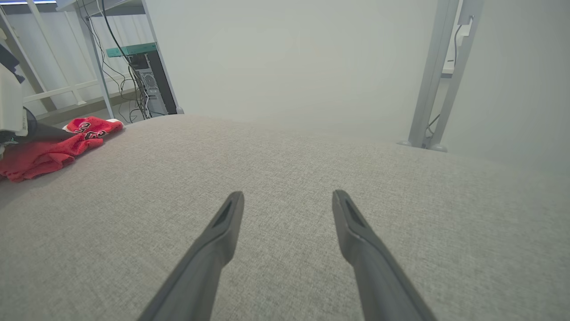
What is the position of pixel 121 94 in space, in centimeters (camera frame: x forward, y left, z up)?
(225.0, 170.0, 87.4)

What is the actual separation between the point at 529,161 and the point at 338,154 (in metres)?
0.48

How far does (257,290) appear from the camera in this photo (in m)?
0.12

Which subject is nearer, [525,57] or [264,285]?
[264,285]

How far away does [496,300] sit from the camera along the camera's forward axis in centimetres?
10.3

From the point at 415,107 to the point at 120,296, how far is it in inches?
23.52

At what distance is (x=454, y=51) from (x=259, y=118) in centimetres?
56.0

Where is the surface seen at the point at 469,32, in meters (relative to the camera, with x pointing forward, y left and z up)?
(0.396, -0.348, 0.274)

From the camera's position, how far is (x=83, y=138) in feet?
1.00

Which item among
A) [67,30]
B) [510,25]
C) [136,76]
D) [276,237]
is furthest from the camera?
[67,30]

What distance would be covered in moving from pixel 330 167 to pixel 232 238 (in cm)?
15.7

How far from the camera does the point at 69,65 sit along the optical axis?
1942 millimetres

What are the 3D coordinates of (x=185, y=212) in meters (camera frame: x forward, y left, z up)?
(0.177, 0.080, -0.028)

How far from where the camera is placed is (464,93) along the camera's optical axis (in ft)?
1.47

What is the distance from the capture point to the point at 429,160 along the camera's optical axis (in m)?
0.23

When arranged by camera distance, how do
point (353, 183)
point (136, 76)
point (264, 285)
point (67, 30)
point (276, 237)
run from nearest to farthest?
1. point (264, 285)
2. point (276, 237)
3. point (353, 183)
4. point (136, 76)
5. point (67, 30)

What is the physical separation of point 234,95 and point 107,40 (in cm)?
199.1

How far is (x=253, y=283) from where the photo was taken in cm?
12.2

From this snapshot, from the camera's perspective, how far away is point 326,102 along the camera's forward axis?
61.7 centimetres

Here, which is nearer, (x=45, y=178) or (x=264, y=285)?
(x=264, y=285)

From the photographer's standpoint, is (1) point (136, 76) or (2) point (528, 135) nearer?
(2) point (528, 135)

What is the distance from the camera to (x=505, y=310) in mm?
98
